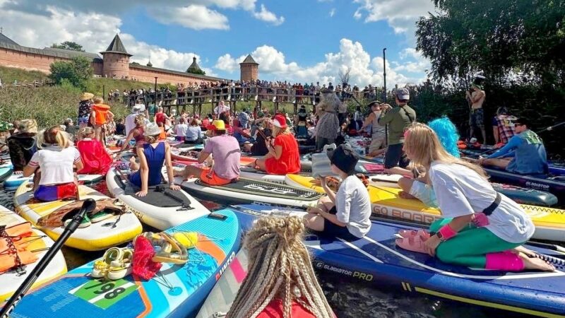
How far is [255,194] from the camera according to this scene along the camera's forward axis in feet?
20.9

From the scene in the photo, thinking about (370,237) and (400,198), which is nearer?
(370,237)

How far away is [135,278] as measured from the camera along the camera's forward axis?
10.9 feet

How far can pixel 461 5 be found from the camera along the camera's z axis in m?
14.6

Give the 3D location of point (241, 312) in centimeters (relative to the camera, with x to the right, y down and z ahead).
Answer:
(-18, 66, 166)

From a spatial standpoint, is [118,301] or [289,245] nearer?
[289,245]

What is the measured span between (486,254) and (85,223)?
179 inches

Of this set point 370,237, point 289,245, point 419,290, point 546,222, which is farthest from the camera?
point 546,222

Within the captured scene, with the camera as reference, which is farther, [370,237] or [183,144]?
[183,144]

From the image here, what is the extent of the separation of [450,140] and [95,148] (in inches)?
293

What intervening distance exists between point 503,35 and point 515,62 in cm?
107

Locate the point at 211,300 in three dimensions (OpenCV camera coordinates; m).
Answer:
(-0.59, 1.19, 3.26)

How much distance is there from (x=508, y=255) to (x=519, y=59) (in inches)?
489

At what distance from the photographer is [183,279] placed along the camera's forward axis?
3414mm

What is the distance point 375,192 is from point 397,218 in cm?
64

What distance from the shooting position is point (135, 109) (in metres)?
12.3

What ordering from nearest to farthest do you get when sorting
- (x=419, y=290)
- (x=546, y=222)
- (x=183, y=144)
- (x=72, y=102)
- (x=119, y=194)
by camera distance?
1. (x=419, y=290)
2. (x=546, y=222)
3. (x=119, y=194)
4. (x=183, y=144)
5. (x=72, y=102)

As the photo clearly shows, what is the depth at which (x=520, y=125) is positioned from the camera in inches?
270

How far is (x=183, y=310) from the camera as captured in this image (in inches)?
125

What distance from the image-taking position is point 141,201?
19.3ft

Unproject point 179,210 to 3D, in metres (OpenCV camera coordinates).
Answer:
(-1.46, 0.72, 5.48)

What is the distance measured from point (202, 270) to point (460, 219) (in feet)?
7.57

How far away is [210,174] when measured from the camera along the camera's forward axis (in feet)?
22.6
